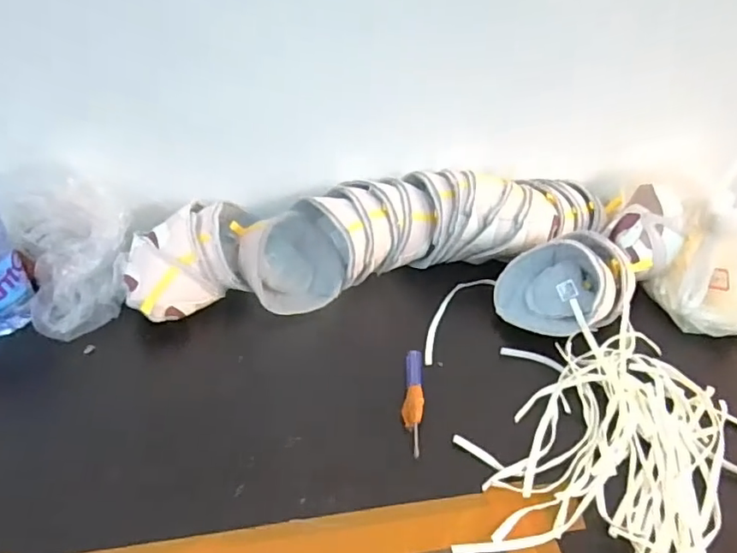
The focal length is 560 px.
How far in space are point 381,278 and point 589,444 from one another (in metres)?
0.309

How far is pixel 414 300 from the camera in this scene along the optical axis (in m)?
0.667

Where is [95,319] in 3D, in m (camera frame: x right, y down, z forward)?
(-0.280, 0.044, 0.594)

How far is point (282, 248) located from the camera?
691mm

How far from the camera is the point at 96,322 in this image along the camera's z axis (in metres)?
0.594

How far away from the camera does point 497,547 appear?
423 millimetres

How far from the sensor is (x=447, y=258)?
0.694 meters

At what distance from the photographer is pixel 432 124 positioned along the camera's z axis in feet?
3.081

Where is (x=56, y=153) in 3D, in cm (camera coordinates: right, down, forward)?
(-62.4, -24.6, 116.3)

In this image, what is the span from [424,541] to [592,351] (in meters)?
0.265

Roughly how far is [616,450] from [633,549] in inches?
3.35

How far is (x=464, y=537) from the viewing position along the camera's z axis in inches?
17.03

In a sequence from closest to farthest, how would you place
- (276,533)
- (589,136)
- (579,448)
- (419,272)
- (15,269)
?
(276,533), (579,448), (15,269), (419,272), (589,136)

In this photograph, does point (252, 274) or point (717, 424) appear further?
point (252, 274)

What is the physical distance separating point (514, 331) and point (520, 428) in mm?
129

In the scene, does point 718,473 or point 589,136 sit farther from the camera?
point 589,136

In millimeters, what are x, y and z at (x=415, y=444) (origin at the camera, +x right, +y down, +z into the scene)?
(42, 150, 497)

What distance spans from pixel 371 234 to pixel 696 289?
0.384 meters

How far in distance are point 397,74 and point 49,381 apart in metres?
0.695

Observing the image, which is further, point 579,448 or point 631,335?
point 631,335

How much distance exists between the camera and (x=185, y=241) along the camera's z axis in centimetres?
62.0

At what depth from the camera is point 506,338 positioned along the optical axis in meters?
0.606

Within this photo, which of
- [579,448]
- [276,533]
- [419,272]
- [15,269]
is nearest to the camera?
[276,533]
